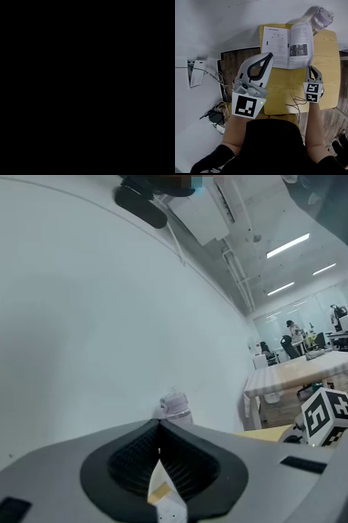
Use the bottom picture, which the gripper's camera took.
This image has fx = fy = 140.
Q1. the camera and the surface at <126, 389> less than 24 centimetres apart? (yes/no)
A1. no

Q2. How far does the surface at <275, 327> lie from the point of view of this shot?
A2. The camera is 554.2 centimetres from the surface at <275, 327>.

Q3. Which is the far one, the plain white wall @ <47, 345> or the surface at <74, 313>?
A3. The surface at <74, 313>, by depth.

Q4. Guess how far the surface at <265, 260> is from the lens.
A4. It's roughly 313.9 centimetres from the lens.

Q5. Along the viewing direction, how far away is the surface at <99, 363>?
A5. It's 33.5 centimetres away.

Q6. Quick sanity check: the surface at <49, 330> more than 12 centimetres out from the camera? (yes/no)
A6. yes

